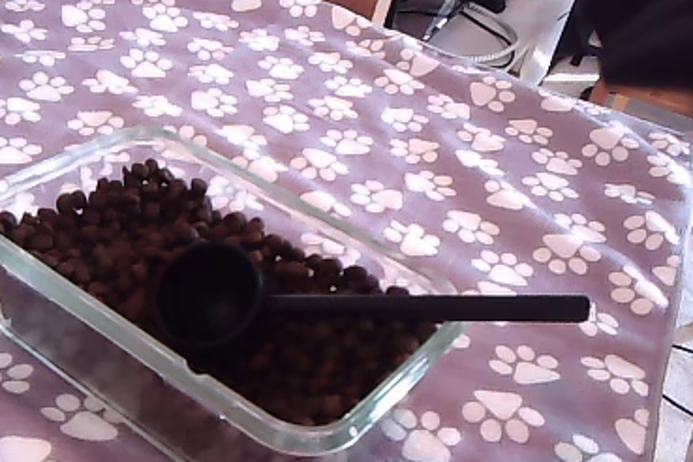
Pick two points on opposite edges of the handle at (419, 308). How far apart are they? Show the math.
Physical span ≈ 11.9 cm
Edges: (269, 308), (590, 308)
Span in the image = 590 - 269 = 321 px
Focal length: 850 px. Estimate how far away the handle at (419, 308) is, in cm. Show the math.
Depth = focal length × physical span / span in the image = 850 × 11.9 / 321 = 31.5 cm
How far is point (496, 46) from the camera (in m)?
1.837
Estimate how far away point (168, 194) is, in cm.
39.4
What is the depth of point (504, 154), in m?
0.560
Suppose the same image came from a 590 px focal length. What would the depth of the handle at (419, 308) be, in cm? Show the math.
Depth = focal length × physical span / span in the image = 590 × 11.9 / 321 = 21.9 cm
